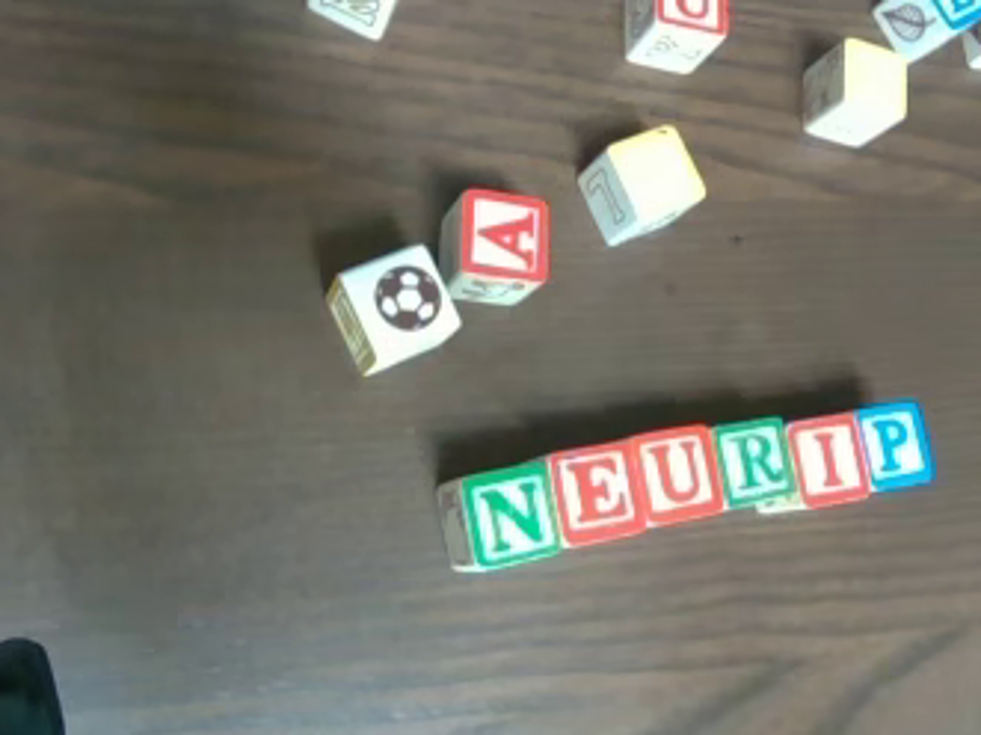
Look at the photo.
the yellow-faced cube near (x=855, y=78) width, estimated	40 mm
